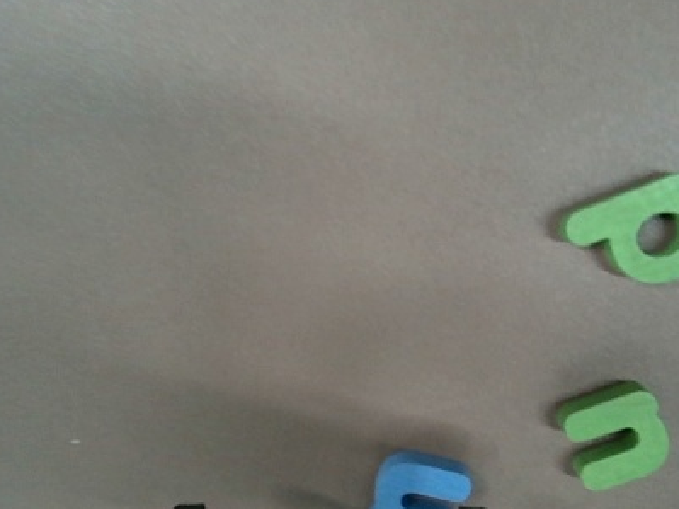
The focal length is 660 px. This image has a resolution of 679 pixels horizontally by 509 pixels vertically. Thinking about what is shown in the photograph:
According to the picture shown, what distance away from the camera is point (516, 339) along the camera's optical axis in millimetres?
166

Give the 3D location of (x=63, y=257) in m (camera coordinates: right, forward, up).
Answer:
(-0.071, 0.173, -0.001)

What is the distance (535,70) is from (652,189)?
3.9cm

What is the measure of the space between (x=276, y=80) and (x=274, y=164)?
0.020 m

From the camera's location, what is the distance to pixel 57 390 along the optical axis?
0.179m

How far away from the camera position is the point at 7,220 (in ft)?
0.569

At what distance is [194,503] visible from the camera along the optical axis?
18.0 centimetres

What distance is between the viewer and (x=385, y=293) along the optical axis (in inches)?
6.58

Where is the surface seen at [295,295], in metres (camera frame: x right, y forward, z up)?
(-0.011, 0.169, -0.011)

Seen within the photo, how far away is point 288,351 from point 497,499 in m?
0.070

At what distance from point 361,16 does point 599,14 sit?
0.181 ft

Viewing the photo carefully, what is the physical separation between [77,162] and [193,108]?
33mm

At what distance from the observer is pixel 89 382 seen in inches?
6.99

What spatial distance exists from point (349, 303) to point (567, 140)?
66 millimetres

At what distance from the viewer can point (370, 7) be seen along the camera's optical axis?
15.9cm

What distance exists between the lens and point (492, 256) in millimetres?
164

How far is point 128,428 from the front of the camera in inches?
7.02

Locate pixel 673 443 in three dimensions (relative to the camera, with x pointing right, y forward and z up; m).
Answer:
(0.088, 0.166, -0.050)
